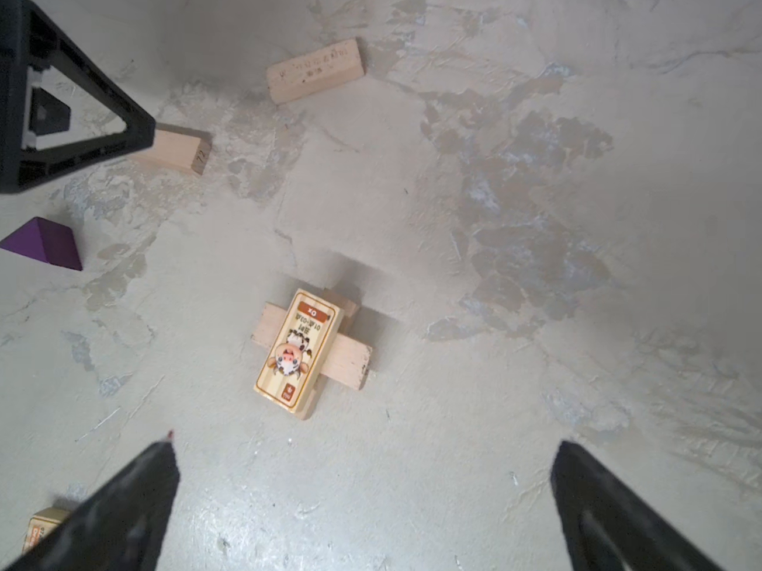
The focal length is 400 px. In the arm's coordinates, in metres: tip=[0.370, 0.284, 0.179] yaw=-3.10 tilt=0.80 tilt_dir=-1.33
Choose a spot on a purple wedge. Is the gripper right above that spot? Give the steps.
Purple wedge: at (45, 245)
Where the gripper would land: (413, 416)
Error right in the image ≈ -0.269 m
Error up in the image ≈ 0.113 m
Image right, in the arm's axes = (cos(yaw), sin(yaw)) = (cos(-3.10), sin(-3.10)) = (-0.999, -0.042)
Image up, in the arm's axes = (-sin(yaw), cos(yaw)) = (0.042, -0.999)
Move = error right * image right + error up * image up = -0.269 * (-0.999, -0.042) + 0.113 * (0.042, -0.999) = (0.273, -0.102) m
Target = tip + move = (0.370, 0.284) + (0.273, -0.102) = (0.643, 0.182) m
Distance to move = sqrt(0.273^2 + (-0.102)^2) = 0.291 m
Lined up (within 0.02 m)? 0.291 >= 0.02, so no
